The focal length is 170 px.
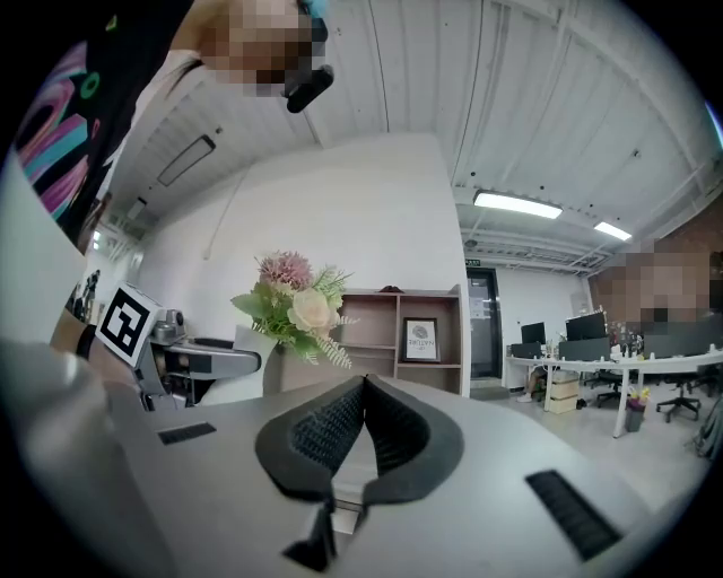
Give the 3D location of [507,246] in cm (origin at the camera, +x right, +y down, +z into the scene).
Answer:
(262.5, -77.2, 261.4)

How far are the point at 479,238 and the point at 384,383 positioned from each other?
10.470 ft

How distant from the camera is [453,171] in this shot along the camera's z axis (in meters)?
1.492

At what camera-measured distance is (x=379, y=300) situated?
85.1cm

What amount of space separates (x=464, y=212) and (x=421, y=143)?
4.007 feet

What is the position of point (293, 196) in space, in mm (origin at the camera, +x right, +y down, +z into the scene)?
(-557, -690, 1146)

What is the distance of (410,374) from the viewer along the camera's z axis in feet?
2.543

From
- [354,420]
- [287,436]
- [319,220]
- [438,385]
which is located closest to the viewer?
[287,436]

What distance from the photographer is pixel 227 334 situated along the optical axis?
901 mm

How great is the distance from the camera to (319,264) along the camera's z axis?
0.953 m

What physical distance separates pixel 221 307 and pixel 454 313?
4.722 ft

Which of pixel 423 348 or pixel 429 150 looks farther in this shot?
pixel 429 150

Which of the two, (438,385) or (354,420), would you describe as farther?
(438,385)

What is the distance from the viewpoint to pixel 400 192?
1058mm

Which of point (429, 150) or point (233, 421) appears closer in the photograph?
point (233, 421)

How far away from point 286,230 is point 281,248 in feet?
0.454

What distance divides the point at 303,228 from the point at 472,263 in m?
3.143

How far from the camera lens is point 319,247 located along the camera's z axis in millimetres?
985

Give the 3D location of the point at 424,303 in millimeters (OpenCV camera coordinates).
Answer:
(292, 77, 844)

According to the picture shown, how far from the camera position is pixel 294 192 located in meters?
1.161

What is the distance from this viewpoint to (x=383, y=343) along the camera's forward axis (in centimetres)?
82.2

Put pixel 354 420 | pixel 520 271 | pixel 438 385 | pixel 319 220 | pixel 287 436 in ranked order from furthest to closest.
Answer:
1. pixel 520 271
2. pixel 319 220
3. pixel 438 385
4. pixel 354 420
5. pixel 287 436

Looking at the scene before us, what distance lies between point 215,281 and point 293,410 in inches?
57.26
